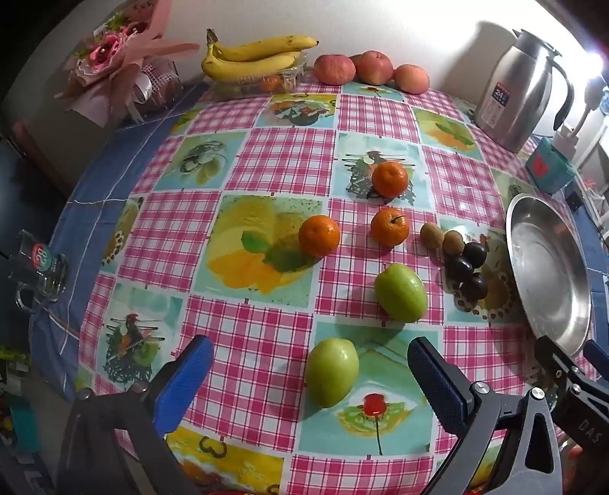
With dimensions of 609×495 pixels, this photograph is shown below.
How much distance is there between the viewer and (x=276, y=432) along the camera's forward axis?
15.5cm

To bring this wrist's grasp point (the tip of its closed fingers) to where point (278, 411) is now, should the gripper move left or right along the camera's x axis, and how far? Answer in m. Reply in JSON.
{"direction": "left", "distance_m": 0.024}

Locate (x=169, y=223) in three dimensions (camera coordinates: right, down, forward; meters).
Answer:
(-0.166, -0.053, 0.240)

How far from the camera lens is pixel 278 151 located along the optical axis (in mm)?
271

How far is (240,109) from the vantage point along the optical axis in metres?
0.315

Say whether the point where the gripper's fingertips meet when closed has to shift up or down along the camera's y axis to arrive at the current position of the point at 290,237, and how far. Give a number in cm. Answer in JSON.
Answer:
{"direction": "up", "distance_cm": 6.5}

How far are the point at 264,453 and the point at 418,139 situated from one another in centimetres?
41.4

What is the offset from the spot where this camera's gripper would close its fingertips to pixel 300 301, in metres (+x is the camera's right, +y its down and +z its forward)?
(-0.007, -0.006, 0.071)

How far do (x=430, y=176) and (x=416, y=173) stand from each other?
19mm

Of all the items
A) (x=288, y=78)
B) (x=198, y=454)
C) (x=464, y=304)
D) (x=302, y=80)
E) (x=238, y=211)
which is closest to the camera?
(x=198, y=454)

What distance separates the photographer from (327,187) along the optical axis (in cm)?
24.6

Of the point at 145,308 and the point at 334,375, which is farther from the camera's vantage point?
the point at 145,308

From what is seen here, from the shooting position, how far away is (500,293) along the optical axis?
19.4 centimetres

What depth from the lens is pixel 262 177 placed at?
255 mm

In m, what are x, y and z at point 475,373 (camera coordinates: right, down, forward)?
(0.160, 0.101, 0.165)

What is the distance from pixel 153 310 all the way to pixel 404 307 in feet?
0.776

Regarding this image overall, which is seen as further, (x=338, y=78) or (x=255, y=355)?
(x=338, y=78)

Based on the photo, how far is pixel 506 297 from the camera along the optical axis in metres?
0.191

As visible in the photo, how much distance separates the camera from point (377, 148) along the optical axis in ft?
0.883

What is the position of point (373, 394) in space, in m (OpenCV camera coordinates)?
(0.054, 0.104, 0.168)

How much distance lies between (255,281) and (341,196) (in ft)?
0.416

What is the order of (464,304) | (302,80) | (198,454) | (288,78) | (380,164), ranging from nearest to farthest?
(198,454) < (464,304) < (380,164) < (288,78) < (302,80)

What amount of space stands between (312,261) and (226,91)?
14.62 inches

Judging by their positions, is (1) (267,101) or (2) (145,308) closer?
(2) (145,308)

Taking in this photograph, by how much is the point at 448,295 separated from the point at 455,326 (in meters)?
0.031

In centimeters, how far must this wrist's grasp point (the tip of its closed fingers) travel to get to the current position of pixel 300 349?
6.4

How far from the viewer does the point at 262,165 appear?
0.864ft
